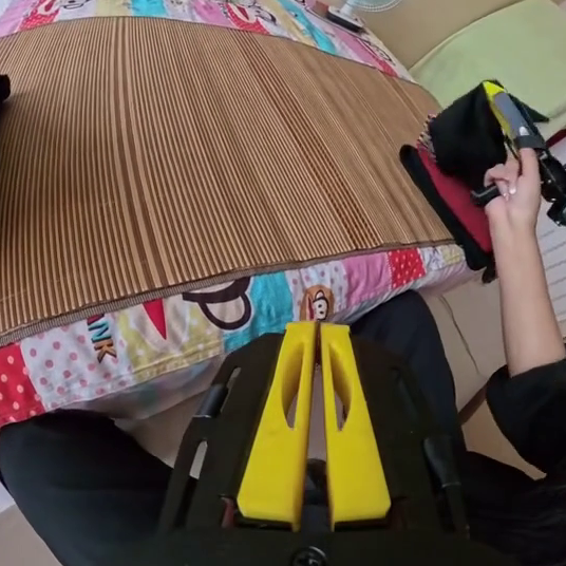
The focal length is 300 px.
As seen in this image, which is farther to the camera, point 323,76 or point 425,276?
point 323,76

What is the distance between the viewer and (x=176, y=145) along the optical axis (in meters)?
0.431

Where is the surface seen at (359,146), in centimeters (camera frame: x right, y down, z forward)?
(16.8, -32.2, 64.6)

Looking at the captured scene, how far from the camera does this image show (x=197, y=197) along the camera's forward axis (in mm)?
404

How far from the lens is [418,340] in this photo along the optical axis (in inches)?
19.14

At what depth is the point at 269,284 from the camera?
0.393m

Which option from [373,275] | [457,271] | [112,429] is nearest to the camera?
[112,429]

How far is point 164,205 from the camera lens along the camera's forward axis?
1.241ft

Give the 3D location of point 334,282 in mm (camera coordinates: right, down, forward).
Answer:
(77, -1, 448)

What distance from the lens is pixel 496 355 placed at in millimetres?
1513

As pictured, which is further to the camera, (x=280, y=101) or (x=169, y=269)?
(x=280, y=101)

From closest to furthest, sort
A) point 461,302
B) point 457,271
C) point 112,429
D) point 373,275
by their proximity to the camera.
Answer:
point 112,429
point 373,275
point 457,271
point 461,302

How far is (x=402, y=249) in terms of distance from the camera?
546mm

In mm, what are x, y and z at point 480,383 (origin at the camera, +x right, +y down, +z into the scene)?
(1112, 543, 1366)

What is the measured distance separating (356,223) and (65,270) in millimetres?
444

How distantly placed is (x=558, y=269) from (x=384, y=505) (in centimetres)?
264.6

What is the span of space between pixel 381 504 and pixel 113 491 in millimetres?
301

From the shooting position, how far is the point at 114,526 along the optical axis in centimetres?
19.6

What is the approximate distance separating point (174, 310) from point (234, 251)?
11.0 centimetres

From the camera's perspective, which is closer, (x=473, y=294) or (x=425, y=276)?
(x=425, y=276)

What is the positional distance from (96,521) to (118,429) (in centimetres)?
16.6

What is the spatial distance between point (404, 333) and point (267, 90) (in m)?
0.593

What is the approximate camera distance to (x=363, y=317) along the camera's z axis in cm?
57.0
